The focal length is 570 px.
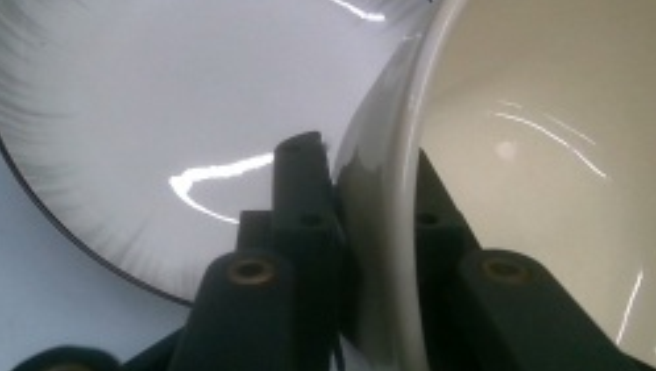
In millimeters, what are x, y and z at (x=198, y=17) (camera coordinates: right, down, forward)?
(-51, -67, 219)

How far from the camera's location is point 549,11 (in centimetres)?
11.4

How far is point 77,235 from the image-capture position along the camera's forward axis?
0.507ft

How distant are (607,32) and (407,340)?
85 millimetres

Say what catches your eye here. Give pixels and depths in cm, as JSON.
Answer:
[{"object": "dark-rimmed white plate", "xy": [167, 67], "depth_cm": 20.7}]

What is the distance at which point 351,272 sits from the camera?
0.266 feet

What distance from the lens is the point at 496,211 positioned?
14.3 centimetres

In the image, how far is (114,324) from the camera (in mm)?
176

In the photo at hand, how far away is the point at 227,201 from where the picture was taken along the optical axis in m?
0.201

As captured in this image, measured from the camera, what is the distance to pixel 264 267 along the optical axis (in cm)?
6.9

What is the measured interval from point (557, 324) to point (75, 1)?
0.627 ft

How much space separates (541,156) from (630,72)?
0.091 ft

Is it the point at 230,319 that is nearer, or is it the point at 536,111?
the point at 230,319

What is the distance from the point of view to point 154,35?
20.8 centimetres

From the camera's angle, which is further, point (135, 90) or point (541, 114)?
point (135, 90)

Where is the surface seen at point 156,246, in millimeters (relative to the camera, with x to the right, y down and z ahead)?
(-55, 19, 180)

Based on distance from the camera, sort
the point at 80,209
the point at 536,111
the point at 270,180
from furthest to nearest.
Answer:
1. the point at 270,180
2. the point at 80,209
3. the point at 536,111

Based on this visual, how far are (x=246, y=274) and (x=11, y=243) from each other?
0.134 meters
